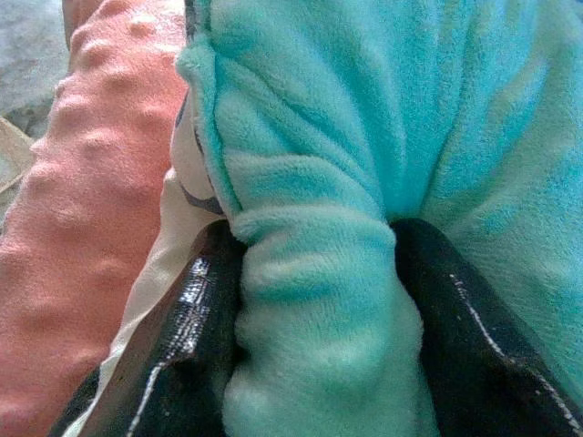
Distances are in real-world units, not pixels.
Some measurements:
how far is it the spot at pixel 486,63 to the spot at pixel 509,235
Just about 4.2 cm.
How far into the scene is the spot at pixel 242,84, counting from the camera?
Somewhere near 7.8 cm.
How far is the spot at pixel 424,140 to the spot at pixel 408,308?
I'd say 4.2 cm.
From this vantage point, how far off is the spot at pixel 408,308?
Roughly 7.3 cm.
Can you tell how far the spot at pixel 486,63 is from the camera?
Maybe 9.0 cm.
